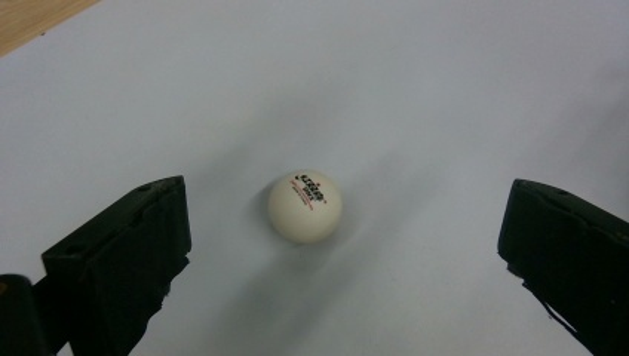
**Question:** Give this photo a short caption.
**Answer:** Small ball between open gripper jaws

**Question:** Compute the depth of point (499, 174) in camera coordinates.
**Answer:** Roughly 21.1cm

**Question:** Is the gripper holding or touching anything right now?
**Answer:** No, the gripper's jaws are open and not holding anything.

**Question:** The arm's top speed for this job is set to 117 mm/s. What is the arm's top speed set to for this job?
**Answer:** The arm's top speed is set to 117 mm/s.

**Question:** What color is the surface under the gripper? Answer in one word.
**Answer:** White

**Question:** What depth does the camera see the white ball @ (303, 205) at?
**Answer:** Roughly 15.8cm

